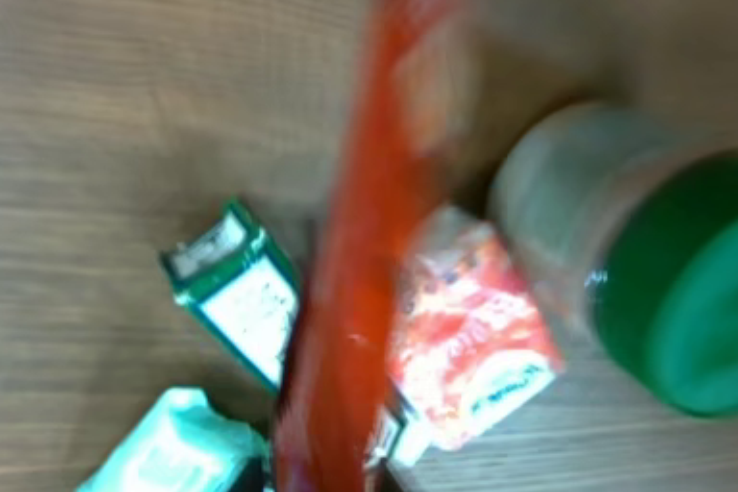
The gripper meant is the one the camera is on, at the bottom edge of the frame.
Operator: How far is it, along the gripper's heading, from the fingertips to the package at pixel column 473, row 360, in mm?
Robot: The package at pixel column 473, row 360 is 98 mm ahead.
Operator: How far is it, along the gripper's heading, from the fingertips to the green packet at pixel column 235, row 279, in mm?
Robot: The green packet at pixel column 235, row 279 is 75 mm ahead.
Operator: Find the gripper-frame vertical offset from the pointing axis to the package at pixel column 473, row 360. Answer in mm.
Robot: You'd move 43 mm down.
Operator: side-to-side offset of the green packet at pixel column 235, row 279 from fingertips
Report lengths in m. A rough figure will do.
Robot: Something like 0.02 m to the left.
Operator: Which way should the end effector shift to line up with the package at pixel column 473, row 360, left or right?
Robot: Right!
